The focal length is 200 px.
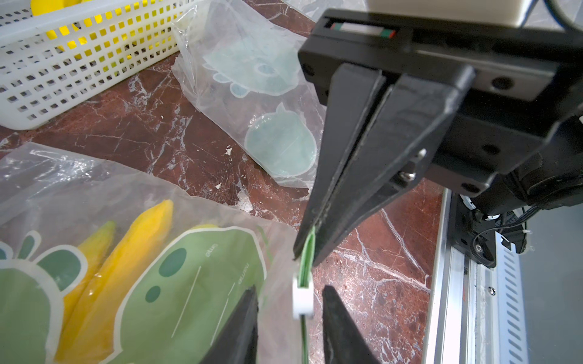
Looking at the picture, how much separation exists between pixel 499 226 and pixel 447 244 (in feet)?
0.37

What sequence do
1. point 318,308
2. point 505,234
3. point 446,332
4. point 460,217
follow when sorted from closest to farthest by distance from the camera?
point 318,308 → point 446,332 → point 460,217 → point 505,234

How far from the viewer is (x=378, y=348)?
0.21 meters

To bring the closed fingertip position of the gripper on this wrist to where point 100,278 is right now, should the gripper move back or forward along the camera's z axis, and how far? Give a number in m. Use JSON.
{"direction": "forward", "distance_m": 0.038}

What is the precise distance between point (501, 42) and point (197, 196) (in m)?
0.25

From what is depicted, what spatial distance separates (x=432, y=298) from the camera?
25.3cm

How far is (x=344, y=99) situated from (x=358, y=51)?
0.02 m

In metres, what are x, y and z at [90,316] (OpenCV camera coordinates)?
(-0.119, 0.076, 0.121)

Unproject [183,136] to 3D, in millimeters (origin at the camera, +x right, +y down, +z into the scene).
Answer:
(-139, -54, 267)

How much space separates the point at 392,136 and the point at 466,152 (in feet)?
0.17

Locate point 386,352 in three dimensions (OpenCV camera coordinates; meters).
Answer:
(0.101, 0.169, 0.214)

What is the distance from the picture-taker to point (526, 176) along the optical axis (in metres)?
0.25

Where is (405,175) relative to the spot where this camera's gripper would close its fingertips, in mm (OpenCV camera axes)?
(57, -53, 6)

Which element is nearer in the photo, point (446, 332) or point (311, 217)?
point (311, 217)

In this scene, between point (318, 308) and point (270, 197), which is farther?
point (270, 197)

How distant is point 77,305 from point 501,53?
0.24 metres

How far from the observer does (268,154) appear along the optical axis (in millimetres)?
279

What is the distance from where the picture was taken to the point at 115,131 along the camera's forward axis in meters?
0.25

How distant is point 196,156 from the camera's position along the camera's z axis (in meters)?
0.26

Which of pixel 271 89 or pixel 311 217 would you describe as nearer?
pixel 311 217

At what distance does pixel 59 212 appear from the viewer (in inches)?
7.76

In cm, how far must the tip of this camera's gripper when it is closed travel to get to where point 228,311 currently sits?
6.4

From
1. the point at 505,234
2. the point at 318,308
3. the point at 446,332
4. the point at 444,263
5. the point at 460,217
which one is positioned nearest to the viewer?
the point at 318,308

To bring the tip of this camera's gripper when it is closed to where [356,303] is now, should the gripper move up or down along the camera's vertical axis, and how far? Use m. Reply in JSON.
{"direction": "down", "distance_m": 0.078}

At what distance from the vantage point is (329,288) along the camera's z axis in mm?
91

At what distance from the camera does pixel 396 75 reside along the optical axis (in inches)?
3.01

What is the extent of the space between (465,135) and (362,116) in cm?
4.9
